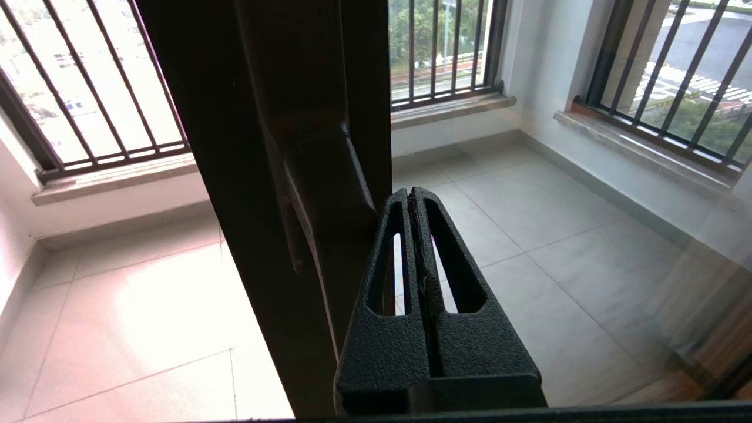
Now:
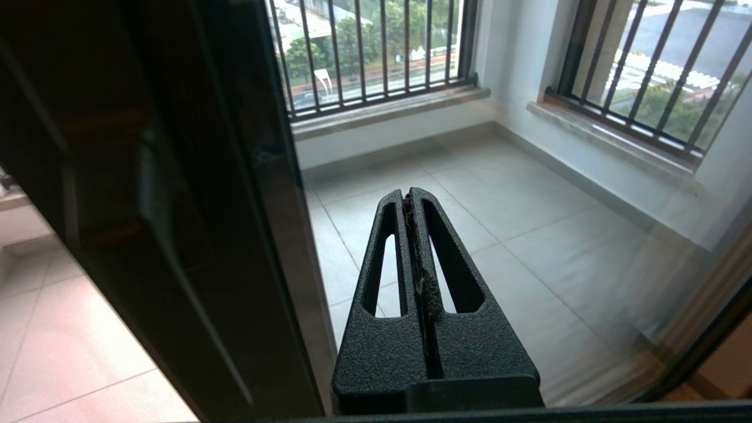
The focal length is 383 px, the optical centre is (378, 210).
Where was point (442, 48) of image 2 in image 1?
[466, 54]
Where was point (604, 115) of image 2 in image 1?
[635, 126]
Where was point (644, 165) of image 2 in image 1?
[677, 179]
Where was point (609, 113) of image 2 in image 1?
[640, 124]
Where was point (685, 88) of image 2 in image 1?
[719, 101]
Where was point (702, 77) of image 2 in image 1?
[743, 90]
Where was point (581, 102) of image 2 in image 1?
[611, 112]
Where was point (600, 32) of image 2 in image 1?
[633, 42]
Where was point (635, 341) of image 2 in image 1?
[668, 360]
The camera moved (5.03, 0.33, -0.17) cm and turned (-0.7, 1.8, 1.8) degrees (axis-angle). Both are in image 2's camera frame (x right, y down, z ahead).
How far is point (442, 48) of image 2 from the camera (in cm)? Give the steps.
Match in image 1: (466, 54)
Lens distortion: small
With the camera's turn undone = (466, 54) rotated by (0.7, -1.8, -1.8) degrees = (449, 47)
Disparity in x = 449 − 442 = 7 px, too small to triangulate
Depth ≈ 195.1 cm
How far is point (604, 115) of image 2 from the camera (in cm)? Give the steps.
Match in image 1: (635, 126)
Lens distortion: small
With the camera's turn undone = (635, 126) rotated by (0.7, -1.8, -1.8) degrees = (616, 115)
Disparity in x = 616 − 604 = 12 px
Pixels from centre = 616 − 378 = 238 px
Depth = (focal length × move right − pixels from centre × move ahead) / disparity = (383 × 5.03 − 238 × (-0.17)) / 12 = (1926.49 − (-40.46)) / 12 = 1966.95 / 12 = 163.9 cm
